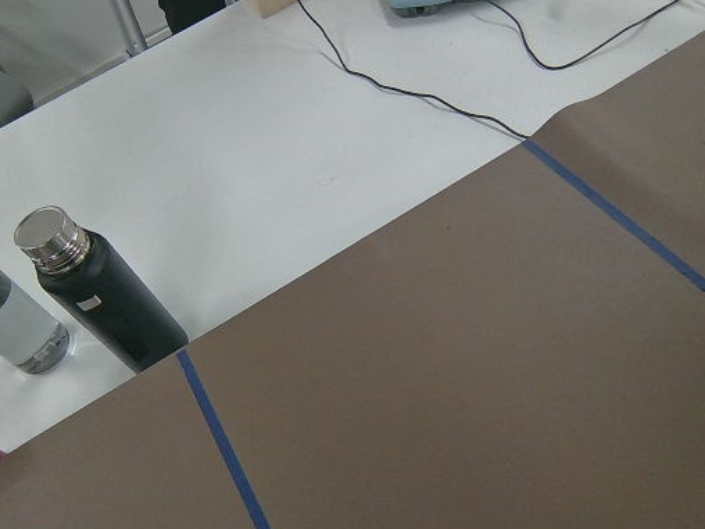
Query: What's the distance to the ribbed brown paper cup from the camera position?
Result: There isn't a ribbed brown paper cup in this view.
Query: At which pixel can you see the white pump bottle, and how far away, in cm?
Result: I can't see the white pump bottle here.
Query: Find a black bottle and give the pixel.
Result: [110, 306]
